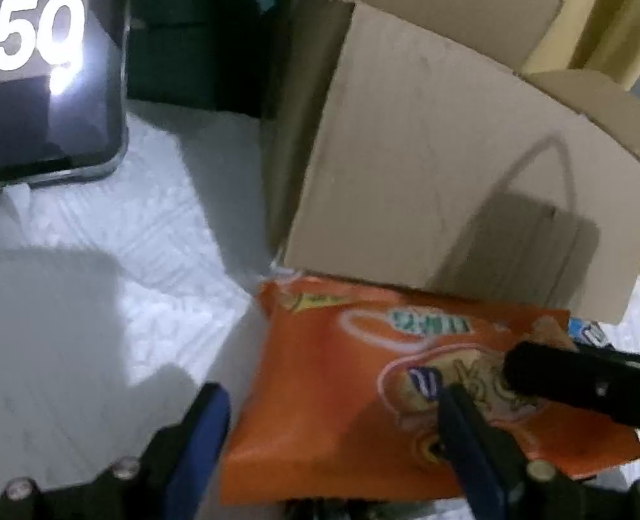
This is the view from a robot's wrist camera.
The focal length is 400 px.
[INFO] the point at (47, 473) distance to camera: 9.0cm.
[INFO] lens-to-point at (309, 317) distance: 14.5cm.
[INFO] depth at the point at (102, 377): 12.4cm.
